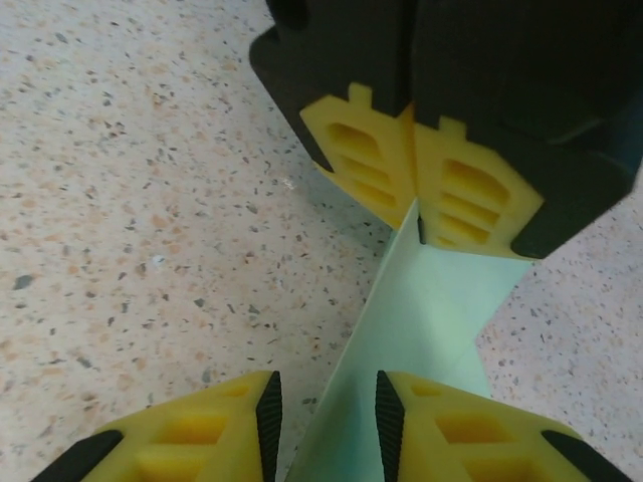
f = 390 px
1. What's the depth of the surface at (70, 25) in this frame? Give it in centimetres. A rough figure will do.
14 centimetres.
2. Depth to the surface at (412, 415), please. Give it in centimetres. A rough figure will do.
7 centimetres.
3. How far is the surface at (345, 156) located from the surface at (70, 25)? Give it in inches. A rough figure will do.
5 inches.
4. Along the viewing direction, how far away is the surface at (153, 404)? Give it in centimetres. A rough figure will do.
11 centimetres.
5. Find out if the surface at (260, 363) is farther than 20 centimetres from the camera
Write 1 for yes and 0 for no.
0
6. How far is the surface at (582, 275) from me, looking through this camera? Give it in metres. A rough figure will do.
0.21 metres.
